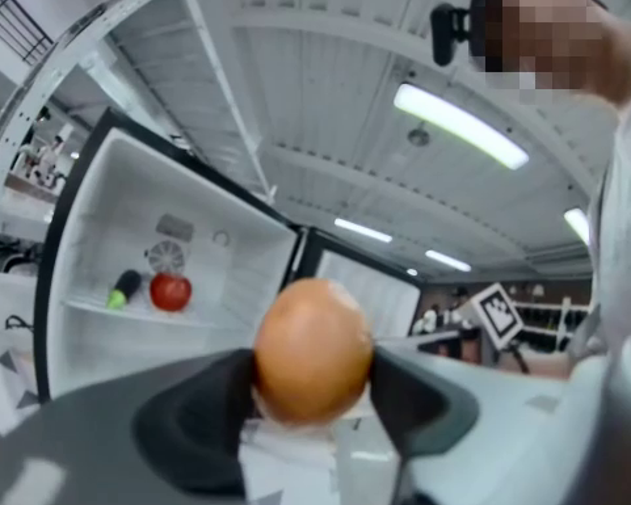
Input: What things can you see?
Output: I can see a round orange-brown object in my gripper, an open white compartment with a dark frame, a round red object, a dark and green object, ceiling lights and a black-and-white marker.
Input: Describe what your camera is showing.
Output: A wide-angle view of a bright room with a white ceiling shows a gripper holding a rounded orange-brown item, with an open white fridge-like compartment behind it.
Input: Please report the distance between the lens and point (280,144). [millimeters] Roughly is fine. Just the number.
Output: 2695
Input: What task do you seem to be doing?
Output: Moving a round item near an open fridge-like compartment
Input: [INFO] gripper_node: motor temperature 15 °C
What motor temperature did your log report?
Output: 15 °C
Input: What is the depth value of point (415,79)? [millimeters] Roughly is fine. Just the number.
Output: 1189
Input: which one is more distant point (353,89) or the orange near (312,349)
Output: point (353,89)
